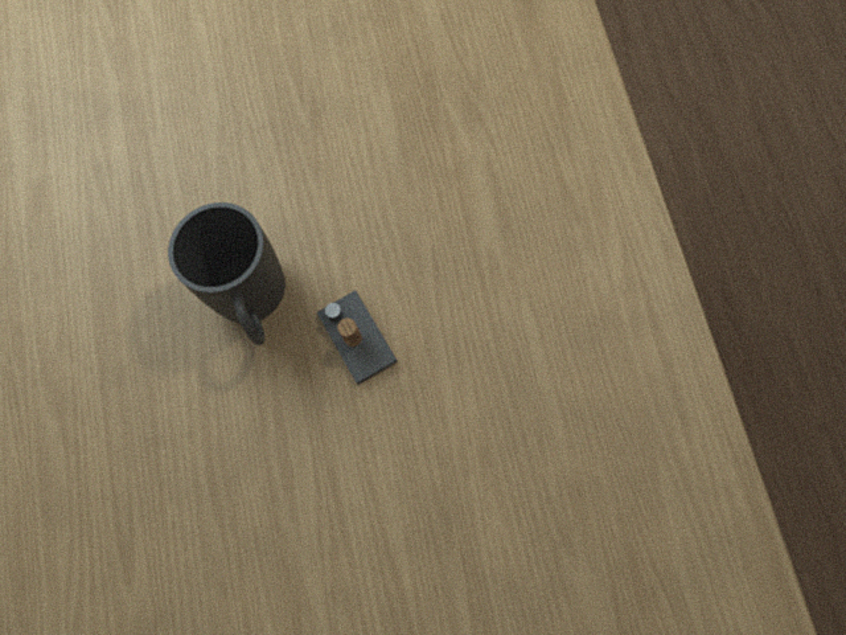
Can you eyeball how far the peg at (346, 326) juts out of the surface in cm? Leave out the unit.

3.7

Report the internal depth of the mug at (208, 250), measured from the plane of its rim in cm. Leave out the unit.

11.0

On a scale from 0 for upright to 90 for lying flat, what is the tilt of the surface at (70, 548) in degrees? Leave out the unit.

90

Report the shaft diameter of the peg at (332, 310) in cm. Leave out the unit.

1.6

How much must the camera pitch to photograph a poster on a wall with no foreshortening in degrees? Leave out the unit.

70

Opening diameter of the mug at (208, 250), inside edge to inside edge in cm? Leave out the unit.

8.5

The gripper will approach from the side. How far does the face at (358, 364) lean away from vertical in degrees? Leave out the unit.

90

